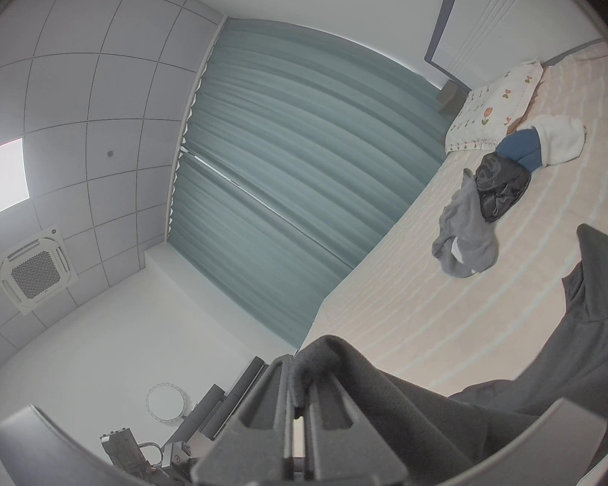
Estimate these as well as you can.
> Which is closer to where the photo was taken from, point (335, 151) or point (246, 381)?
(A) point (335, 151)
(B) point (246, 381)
A
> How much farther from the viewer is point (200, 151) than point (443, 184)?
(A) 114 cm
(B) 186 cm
A
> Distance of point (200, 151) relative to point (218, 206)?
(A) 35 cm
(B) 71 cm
B
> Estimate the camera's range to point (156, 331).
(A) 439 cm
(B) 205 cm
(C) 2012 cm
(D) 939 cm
B
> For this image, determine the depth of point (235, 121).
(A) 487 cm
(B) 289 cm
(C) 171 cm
C
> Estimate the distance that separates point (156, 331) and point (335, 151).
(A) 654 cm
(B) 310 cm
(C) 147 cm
B
